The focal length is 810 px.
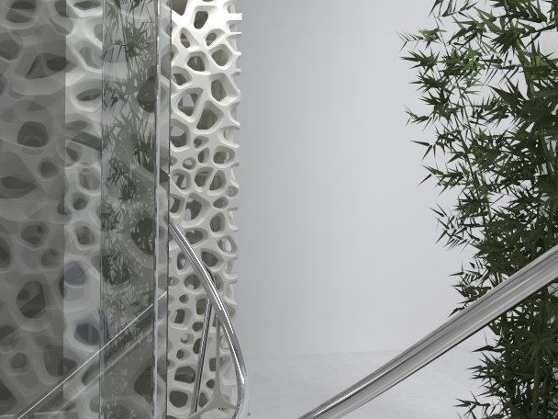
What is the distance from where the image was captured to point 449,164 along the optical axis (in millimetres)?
8811

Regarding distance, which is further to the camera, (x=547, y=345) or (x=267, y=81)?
(x=267, y=81)

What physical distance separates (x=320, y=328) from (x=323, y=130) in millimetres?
2053

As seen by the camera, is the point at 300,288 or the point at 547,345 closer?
the point at 547,345

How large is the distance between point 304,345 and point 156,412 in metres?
7.54

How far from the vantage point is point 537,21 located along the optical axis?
3077mm

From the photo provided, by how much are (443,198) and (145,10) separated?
8.08m

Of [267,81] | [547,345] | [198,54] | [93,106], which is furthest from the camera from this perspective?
[267,81]

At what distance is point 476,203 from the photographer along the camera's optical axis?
4229 millimetres

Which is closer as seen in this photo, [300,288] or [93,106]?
[93,106]

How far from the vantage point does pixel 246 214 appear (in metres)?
8.17

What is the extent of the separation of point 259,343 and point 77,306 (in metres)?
7.43

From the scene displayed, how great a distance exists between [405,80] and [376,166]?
97 centimetres

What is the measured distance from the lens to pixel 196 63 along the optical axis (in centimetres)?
673

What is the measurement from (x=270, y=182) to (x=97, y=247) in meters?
7.28

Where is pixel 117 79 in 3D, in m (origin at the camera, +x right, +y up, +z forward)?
(-0.19, 0.15, 0.95)

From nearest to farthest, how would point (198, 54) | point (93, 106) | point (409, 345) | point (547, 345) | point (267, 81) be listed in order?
point (93, 106), point (547, 345), point (198, 54), point (267, 81), point (409, 345)

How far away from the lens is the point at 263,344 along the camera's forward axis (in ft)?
27.2

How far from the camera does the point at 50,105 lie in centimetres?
93

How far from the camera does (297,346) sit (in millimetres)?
8396

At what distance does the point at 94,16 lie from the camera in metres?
0.94

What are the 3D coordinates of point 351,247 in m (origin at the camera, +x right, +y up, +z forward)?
(0.75, -0.40, 8.52)

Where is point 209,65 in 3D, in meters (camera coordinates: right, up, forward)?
(-0.49, 1.01, 5.70)
